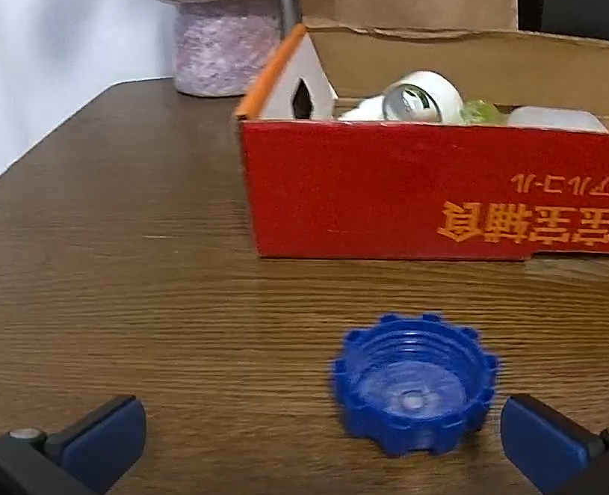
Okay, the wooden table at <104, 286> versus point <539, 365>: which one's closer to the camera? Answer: point <539, 365>
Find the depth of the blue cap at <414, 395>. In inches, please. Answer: about 6.8 inches
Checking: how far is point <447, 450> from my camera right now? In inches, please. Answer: about 6.5 inches
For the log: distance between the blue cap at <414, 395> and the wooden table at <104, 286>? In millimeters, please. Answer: about 161 millimeters
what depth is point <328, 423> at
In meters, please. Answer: about 0.184 meters
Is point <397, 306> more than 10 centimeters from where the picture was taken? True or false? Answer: true
